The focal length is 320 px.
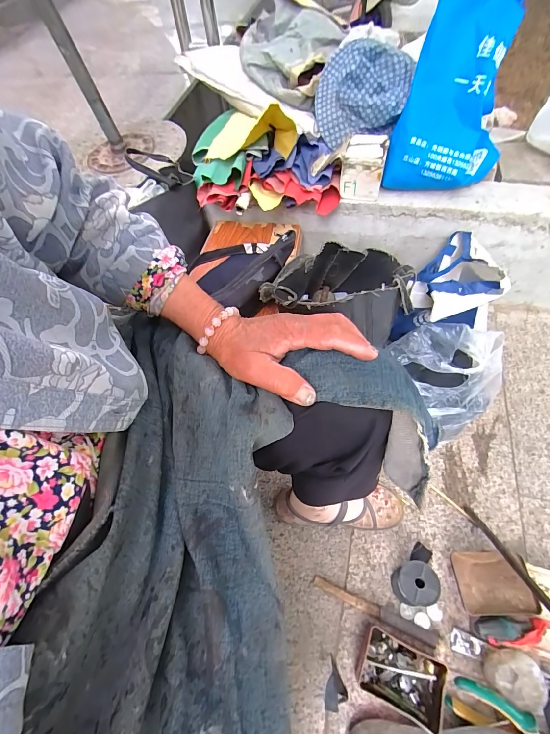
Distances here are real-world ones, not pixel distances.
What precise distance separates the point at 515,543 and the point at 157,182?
128.7cm

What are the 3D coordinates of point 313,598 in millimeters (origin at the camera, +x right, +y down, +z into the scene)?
(68, 408, 564)

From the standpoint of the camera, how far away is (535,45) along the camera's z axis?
100.3cm

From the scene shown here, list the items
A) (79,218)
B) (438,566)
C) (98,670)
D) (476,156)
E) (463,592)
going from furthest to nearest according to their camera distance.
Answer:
1. (476,156)
2. (438,566)
3. (463,592)
4. (79,218)
5. (98,670)

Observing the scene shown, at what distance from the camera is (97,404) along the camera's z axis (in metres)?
0.21

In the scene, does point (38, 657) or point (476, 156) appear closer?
point (38, 657)

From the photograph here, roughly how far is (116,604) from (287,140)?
3.350ft

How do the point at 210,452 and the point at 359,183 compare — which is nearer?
the point at 210,452

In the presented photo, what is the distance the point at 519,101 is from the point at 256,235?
1083 millimetres

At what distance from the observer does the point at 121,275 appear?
0.941ft

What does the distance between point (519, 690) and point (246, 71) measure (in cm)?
161.1

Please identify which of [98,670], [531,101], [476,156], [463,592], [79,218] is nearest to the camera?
[98,670]

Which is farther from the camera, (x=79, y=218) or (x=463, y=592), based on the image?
(x=463, y=592)

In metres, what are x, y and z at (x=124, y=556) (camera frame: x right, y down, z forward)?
(-0.109, 0.137, 0.231)

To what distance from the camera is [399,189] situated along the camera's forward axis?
794 mm

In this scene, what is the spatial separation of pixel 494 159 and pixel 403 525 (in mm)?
823

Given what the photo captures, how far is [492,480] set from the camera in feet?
2.13

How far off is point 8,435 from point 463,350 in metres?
0.79

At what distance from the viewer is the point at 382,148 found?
73.5 cm

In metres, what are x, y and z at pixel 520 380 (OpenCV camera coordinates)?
(0.593, 0.031, 0.770)

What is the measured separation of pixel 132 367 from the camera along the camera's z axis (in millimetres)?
259

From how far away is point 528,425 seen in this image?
702mm

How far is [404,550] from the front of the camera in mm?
595
